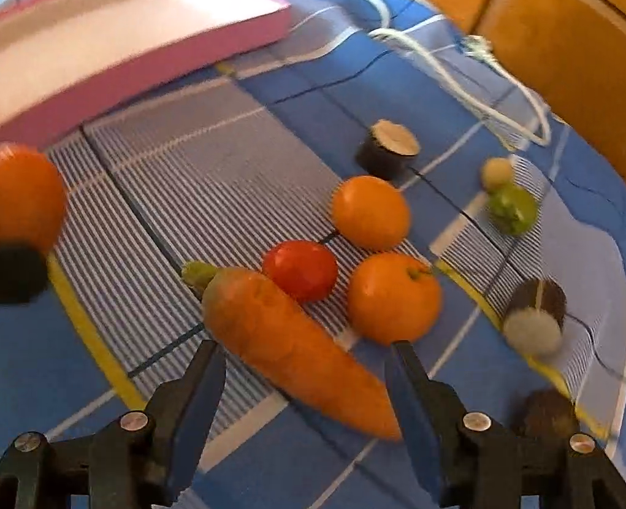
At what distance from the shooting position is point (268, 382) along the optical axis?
0.135 metres

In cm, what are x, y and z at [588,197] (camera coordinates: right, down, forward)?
(25.1, -5.0, 27.3)

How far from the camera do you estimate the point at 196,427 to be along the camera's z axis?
83mm

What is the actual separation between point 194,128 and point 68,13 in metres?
0.217

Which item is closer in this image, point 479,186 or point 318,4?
point 479,186

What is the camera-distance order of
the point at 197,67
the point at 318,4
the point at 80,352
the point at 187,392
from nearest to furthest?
the point at 187,392 < the point at 80,352 < the point at 197,67 < the point at 318,4

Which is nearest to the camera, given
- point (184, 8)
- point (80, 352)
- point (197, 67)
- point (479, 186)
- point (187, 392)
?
point (187, 392)

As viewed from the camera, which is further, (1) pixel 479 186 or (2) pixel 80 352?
(1) pixel 479 186

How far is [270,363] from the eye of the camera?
0.392ft

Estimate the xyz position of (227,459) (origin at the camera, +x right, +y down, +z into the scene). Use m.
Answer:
(-0.029, 0.071, 0.115)

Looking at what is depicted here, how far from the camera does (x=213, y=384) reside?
0.102 meters

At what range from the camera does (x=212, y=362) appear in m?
0.104

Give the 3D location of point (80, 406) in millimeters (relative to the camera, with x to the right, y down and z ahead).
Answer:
(-83, 55, 109)

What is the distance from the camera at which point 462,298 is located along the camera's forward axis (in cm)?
18.4

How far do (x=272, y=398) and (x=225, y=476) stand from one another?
3.4 cm

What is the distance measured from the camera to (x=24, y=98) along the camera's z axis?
6.82 inches

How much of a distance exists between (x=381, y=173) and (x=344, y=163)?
0.022 meters

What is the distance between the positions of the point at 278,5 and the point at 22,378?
28.8 cm

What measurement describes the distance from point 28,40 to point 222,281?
0.288m

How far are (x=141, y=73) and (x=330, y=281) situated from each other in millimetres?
158

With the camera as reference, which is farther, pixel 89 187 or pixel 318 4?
pixel 318 4

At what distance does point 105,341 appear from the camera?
0.409 ft

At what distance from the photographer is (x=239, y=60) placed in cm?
24.3
